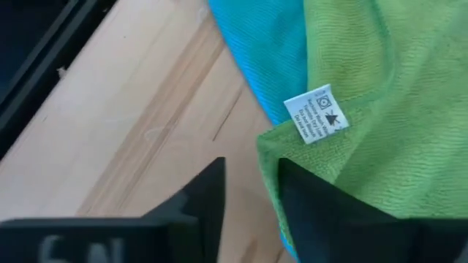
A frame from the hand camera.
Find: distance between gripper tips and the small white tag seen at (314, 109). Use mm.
Approx. 48 millimetres
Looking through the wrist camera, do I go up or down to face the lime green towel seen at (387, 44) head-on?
Up
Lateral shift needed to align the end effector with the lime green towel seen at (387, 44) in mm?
78 millimetres to the right
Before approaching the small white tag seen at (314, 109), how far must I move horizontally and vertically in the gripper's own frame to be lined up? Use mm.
32 millimetres to the right and 22 millimetres up
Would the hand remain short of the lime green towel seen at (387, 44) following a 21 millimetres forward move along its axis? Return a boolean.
True
